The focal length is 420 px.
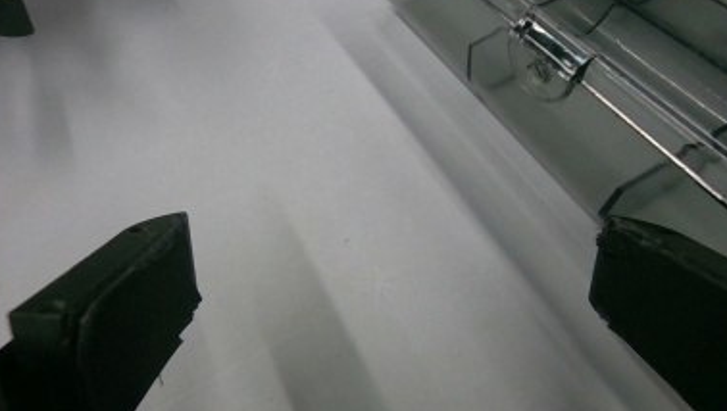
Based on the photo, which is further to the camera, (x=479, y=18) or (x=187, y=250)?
(x=479, y=18)

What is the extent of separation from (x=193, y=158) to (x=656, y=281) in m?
0.15

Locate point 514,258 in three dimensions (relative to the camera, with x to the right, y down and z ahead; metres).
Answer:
(0.043, 0.015, 0.119)

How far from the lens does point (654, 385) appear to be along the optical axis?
99mm

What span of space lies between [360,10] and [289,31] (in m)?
0.03

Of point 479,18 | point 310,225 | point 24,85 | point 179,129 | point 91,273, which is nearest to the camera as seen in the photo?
point 91,273

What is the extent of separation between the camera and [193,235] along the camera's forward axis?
14.1 cm

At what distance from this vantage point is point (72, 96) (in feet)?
0.61

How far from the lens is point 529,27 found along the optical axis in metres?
0.09

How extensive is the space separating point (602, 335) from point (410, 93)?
9.7 cm

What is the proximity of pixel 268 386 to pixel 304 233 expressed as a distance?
4.6cm

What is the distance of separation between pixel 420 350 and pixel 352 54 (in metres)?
0.12

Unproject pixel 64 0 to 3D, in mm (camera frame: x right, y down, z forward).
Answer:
(-166, -114, 226)

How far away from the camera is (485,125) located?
14.0 cm

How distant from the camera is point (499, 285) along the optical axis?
4.57 inches

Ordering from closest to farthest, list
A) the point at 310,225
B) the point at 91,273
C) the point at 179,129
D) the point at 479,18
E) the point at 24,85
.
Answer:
the point at 91,273 < the point at 479,18 < the point at 310,225 < the point at 179,129 < the point at 24,85

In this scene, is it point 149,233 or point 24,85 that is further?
point 24,85

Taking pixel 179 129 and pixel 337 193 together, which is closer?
pixel 337 193

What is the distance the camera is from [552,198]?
0.409 ft

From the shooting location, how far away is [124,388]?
0.06 metres

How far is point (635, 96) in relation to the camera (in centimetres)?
13.5

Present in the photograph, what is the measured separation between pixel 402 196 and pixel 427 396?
58mm

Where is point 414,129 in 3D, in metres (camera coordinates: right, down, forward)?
(0.017, -0.026, 0.144)
